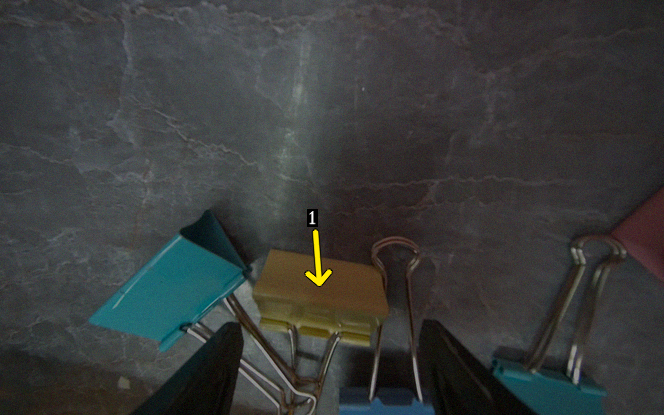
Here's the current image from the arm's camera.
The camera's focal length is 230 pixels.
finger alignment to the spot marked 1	Left 0.4 cm and up 1.8 cm.
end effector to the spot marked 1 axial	1.0 cm.
